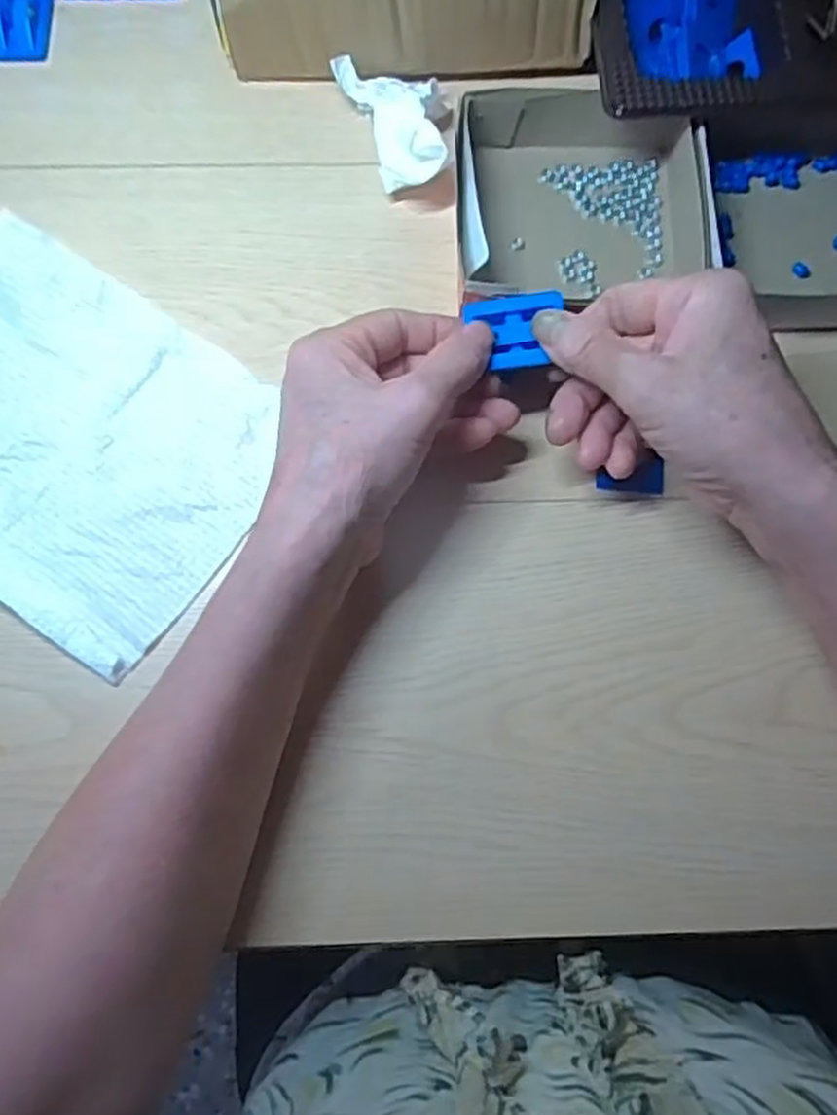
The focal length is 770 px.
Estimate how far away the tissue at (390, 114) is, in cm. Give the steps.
Edge pixels: (348, 55), (408, 189)
Actual size: about 7.8 cm
Size in pixels = sqrt((408 - 348)^2 + (189 - 55)^2) = 147 px
Depth = focal length * actual size / size in pixels = 770 * 7.8 / 147 = 40.9 cm
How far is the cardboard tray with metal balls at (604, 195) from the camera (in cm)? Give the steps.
Edge pixels: (457, 195), (713, 195)
Actual size: about 13.2 cm
Size in pixels = 713 - 457 = 256 px
Depth = focal length * actual size / size in pixels = 770 * 13.2 / 256 = 39.7 cm
